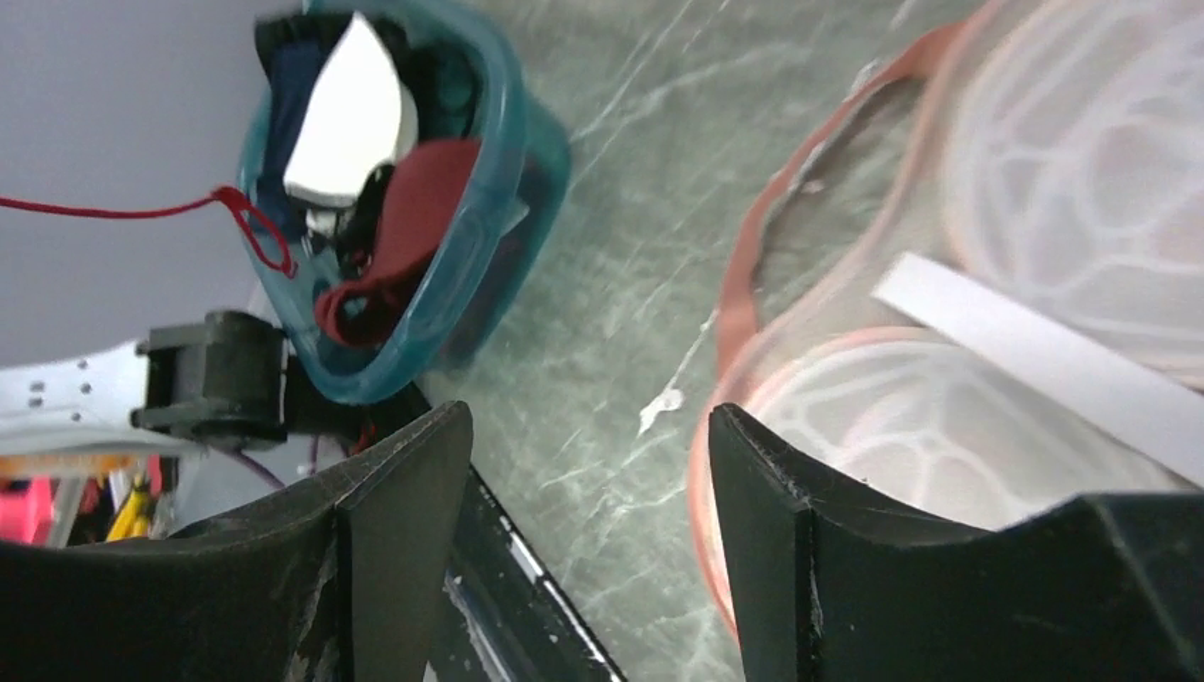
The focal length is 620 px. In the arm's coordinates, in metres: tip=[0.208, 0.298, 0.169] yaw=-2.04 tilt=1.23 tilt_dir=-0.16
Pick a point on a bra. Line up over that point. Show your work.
Bra: pixel (1042, 206)
Where the gripper would land: (837, 449)
Offset right in the image ≈ 0.086 m
Offset up in the image ≈ 0.086 m
Image right, in the arm's axes = (cos(yaw), sin(yaw)) = (cos(-2.04), sin(-2.04)) = (-0.452, -0.892)
Image up, in the arm's axes = (-sin(yaw), cos(yaw)) = (0.892, -0.452)
Move = offset right × image right + offset up × image up = 0.086 × (-0.452, -0.892) + 0.086 × (0.892, -0.452) = (0.038, -0.116) m
Goal = tip + move = (0.208, 0.298) + (0.038, -0.116) = (0.246, 0.182) m
Length of the move = √(0.038² + (-0.116)²) = 0.122 m
Already lined up (within 0.02 m)? 0.122 ≥ 0.02, so no
